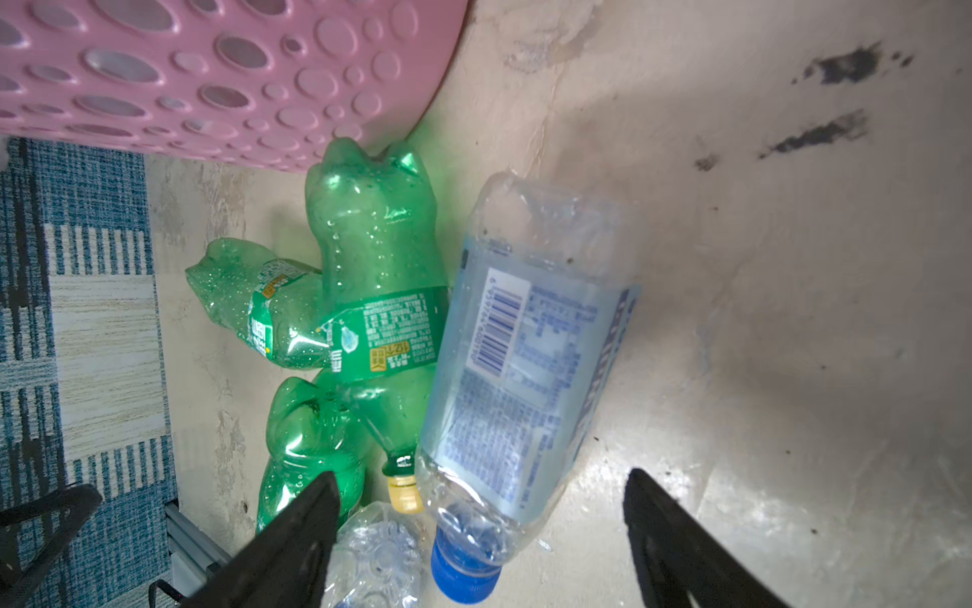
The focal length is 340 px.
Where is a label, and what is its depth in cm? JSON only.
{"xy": [382, 334], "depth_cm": 14.3}
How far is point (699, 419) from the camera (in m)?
0.13
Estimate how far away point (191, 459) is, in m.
0.48
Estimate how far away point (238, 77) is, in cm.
12.2
